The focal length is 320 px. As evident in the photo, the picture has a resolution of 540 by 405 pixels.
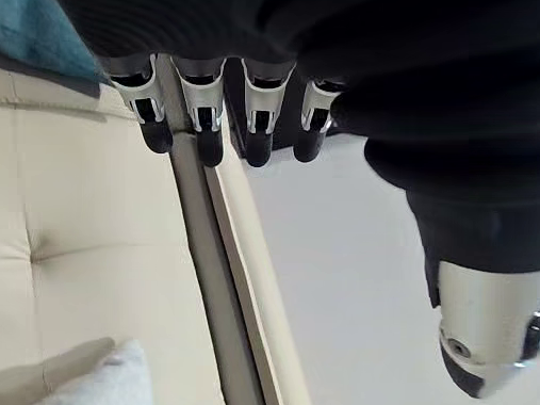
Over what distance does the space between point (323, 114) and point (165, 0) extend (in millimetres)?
96

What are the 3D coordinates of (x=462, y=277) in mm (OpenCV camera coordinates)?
(58, 23, 97)

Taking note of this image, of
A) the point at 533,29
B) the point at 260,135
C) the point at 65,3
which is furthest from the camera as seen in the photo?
the point at 260,135

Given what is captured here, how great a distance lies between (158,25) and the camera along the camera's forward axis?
0.241 feet

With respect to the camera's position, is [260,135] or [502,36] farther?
[260,135]

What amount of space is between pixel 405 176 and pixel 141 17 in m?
0.069

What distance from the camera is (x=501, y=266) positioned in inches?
3.01

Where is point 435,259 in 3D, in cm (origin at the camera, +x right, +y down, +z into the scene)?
(5.1, 1.8, 9.9)

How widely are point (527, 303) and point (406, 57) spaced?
0.079 m

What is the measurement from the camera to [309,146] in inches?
7.13

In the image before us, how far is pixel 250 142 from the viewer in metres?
0.178

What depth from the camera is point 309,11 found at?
5.8 cm

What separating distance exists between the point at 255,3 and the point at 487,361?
0.137m

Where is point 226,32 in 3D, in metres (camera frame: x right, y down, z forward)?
(-0.010, -0.039, 0.074)

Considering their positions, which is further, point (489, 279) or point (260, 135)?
point (260, 135)

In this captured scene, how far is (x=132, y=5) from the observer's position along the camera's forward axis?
0.068 meters

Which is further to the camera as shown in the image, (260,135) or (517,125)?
(260,135)

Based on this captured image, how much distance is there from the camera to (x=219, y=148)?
0.589 ft

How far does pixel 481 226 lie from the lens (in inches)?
2.80

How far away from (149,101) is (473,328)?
14.9 centimetres

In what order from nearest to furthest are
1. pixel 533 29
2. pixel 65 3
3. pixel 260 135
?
1. pixel 533 29
2. pixel 65 3
3. pixel 260 135

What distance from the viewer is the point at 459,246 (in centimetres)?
7.8
